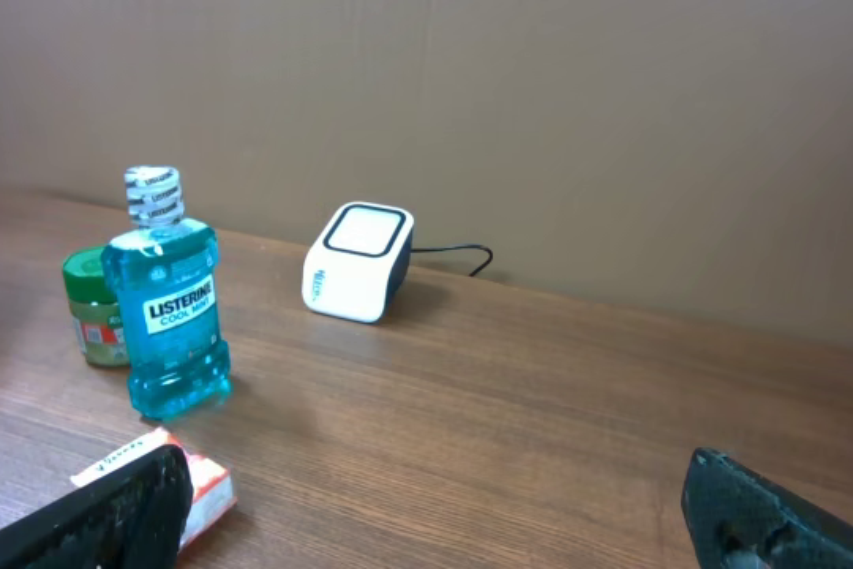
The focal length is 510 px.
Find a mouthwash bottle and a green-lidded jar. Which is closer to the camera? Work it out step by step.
Mouthwash bottle: pixel (160, 260), depth ≈ 32.4 cm
Green-lidded jar: pixel (89, 294), depth ≈ 38.3 cm
Compare the depths: 32.4 < 38.3
Answer: mouthwash bottle
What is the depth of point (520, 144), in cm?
59.5
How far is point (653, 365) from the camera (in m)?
0.499
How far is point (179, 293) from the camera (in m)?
0.341
